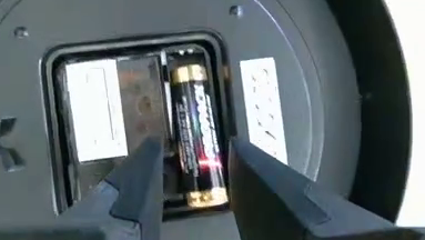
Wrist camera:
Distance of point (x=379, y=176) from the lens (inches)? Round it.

6 inches

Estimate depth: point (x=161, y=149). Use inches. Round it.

4 inches

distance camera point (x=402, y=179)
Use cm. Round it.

15 centimetres

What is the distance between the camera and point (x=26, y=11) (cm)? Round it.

13 centimetres

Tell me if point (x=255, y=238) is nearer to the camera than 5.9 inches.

yes

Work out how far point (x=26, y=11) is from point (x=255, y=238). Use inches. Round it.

5 inches

